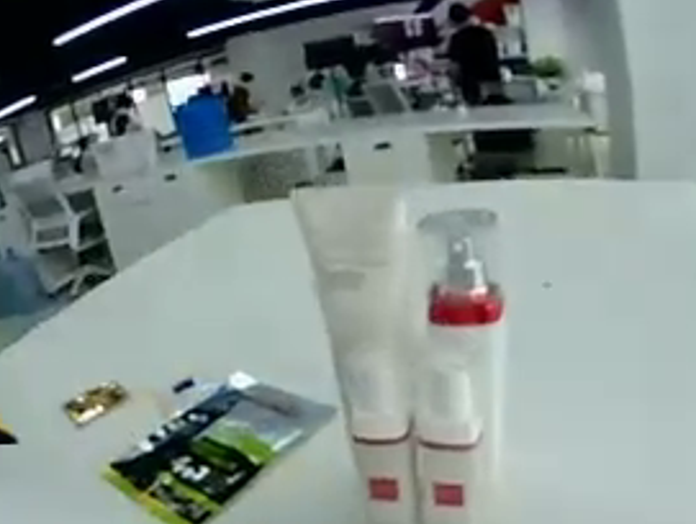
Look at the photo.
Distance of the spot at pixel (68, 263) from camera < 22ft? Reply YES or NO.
YES
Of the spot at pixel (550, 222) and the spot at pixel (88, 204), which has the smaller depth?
Of the spot at pixel (550, 222) and the spot at pixel (88, 204), nearest the camera position is the spot at pixel (550, 222).
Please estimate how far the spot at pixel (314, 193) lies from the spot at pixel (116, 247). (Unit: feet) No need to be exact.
The Euclidean distance from the spot at pixel (314, 193) to the spot at pixel (116, 247) measures 10ft.
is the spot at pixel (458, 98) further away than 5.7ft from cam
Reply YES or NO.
YES
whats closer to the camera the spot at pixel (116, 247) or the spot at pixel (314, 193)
From the camera's viewpoint, the closer of the spot at pixel (116, 247) and the spot at pixel (314, 193) is the spot at pixel (314, 193).
